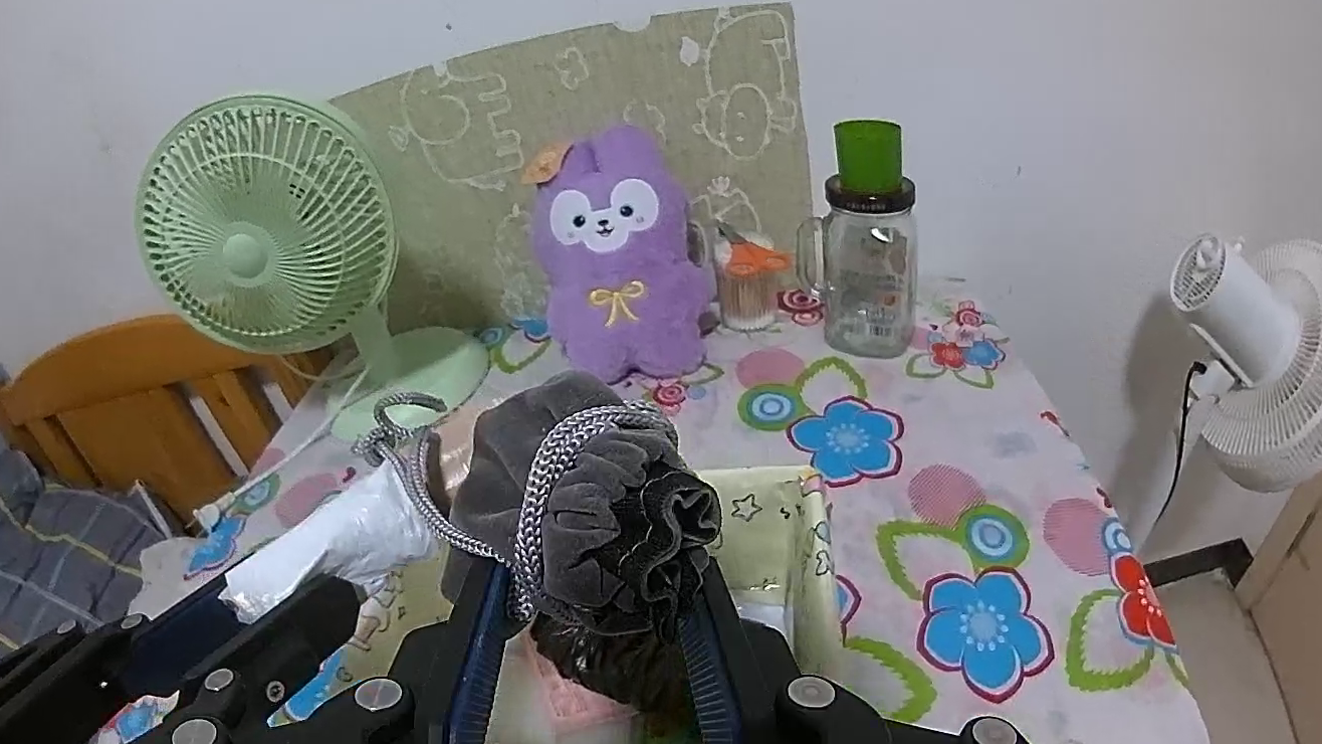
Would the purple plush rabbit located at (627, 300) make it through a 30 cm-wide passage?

yes

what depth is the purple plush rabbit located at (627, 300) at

48.4 cm

